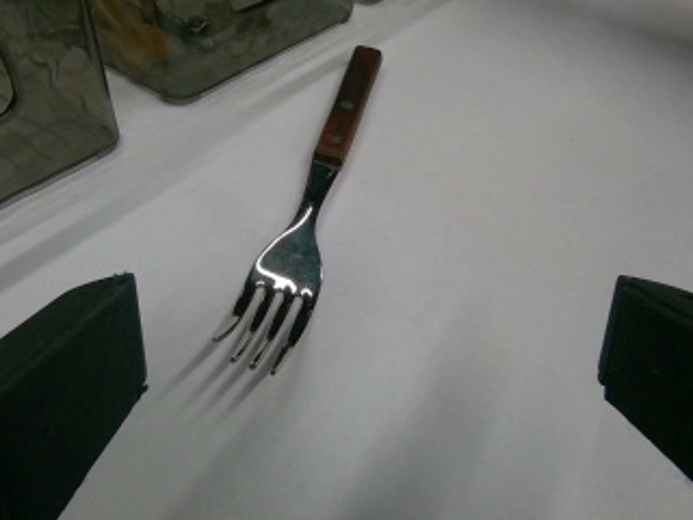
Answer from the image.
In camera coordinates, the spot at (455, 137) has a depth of 235 mm.
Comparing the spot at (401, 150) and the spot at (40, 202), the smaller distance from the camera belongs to the spot at (40, 202).
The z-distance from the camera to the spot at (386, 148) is 219 mm.
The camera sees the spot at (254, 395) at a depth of 134 mm.
